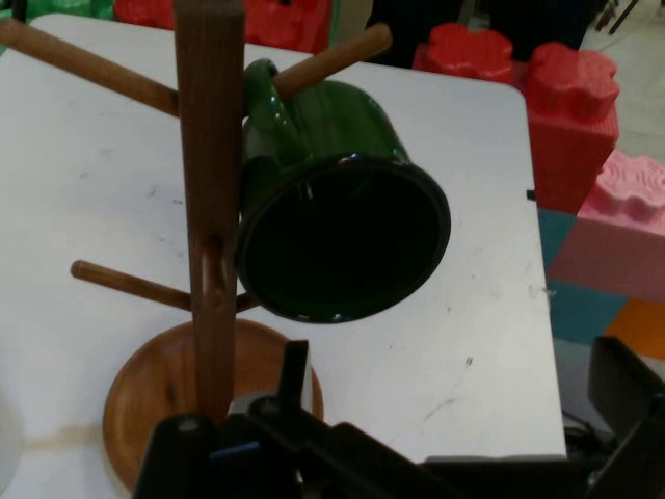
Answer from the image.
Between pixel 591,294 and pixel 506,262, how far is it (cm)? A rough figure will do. About 62 cm.
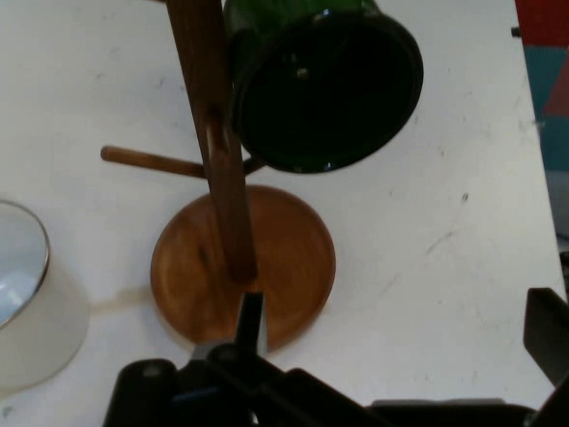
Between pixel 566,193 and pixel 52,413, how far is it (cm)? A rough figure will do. About 106 cm.
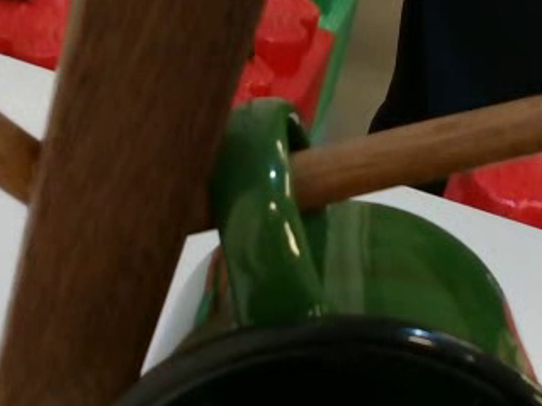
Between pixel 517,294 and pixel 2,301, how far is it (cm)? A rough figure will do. About 31 cm.
